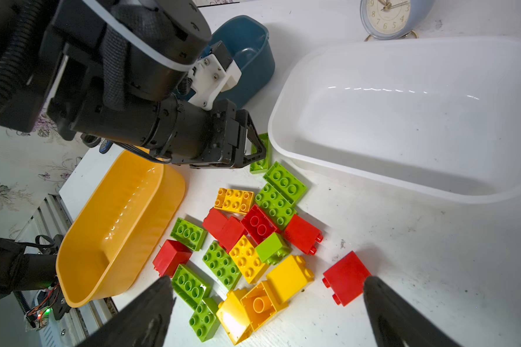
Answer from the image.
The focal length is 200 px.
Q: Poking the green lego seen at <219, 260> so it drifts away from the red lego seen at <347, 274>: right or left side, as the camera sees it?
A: right
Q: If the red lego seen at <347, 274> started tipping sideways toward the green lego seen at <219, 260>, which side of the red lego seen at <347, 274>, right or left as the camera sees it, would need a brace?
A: left
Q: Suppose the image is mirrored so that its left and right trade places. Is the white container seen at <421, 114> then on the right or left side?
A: left
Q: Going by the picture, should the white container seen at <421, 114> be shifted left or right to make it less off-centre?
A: left
